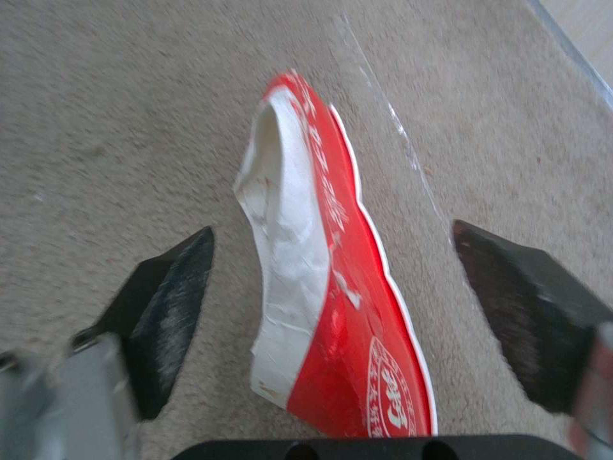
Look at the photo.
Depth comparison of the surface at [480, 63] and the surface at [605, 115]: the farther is the surface at [605, 115].
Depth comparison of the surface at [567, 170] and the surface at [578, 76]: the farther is the surface at [578, 76].
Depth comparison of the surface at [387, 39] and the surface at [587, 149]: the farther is the surface at [587, 149].
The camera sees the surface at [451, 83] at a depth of 293 millimeters.
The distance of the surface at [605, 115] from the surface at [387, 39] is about 315 millimeters.
